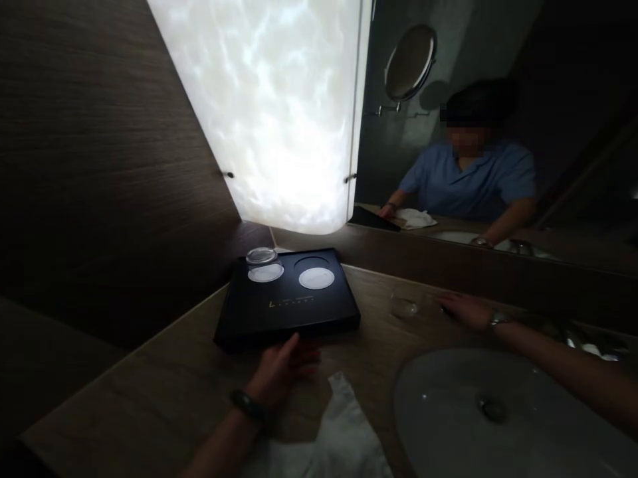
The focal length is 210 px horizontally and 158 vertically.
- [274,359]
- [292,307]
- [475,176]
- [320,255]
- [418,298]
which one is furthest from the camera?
[475,176]

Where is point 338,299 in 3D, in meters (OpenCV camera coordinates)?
(0.043, 0.177, 0.462)

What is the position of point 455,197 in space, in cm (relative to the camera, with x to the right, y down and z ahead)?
(59.8, -24.2, 85.5)

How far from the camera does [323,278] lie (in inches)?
20.10

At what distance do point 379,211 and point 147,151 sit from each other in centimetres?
73.3

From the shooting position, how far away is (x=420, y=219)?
0.89 meters

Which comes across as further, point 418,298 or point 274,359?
point 418,298

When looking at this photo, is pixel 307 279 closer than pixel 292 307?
No

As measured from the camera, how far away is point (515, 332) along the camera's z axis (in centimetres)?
30.6

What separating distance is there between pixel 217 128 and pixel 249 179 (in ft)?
0.38

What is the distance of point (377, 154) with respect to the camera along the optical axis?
1.42 m

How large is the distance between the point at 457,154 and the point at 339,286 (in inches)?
28.17

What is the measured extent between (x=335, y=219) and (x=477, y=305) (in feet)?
1.20

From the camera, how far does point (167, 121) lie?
366 mm

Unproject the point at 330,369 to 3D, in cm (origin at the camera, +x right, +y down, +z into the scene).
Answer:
(2.1, 31.6, 38.4)

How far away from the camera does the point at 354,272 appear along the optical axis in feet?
2.03

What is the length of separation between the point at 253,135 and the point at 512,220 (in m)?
0.73

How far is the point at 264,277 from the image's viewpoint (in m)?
0.53

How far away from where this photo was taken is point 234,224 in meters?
0.55

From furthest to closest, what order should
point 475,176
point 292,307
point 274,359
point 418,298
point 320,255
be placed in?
point 475,176 → point 320,255 → point 418,298 → point 292,307 → point 274,359

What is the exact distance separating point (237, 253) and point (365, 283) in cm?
36.6

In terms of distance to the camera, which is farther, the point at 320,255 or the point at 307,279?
the point at 320,255

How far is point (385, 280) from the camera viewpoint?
1.934ft
